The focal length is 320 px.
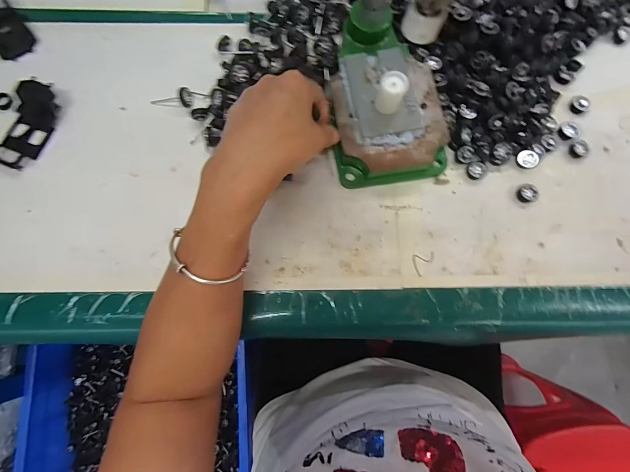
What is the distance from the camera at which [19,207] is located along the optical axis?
33.0cm

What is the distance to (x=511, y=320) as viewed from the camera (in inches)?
12.88

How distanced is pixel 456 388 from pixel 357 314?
0.25 m

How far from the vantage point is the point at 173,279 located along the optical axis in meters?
0.24

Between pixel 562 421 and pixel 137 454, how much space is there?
0.79 meters

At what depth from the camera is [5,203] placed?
0.33 m

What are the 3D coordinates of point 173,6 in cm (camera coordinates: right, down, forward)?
(-17.5, -28.4, 38.5)

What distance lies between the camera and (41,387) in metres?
0.71

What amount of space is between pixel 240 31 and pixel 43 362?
2.706 feet

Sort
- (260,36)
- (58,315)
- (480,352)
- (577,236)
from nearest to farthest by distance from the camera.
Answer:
(58,315) < (577,236) < (260,36) < (480,352)

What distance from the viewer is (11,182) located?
12.97 inches

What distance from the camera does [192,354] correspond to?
0.25 metres

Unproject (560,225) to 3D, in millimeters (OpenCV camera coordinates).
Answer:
(259, -12, 343)

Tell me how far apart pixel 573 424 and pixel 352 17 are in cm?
83.5

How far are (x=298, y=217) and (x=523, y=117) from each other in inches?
10.17

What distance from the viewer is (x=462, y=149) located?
1.145 feet

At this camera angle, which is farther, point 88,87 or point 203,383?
point 88,87

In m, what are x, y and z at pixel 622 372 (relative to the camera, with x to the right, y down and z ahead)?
(1.018, 0.450, 1.096)

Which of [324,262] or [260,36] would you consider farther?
[260,36]

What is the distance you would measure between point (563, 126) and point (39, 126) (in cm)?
58.3

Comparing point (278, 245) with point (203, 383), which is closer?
point (203, 383)

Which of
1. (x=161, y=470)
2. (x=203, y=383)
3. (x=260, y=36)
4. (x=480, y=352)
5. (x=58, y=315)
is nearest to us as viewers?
(x=161, y=470)

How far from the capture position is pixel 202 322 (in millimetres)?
249
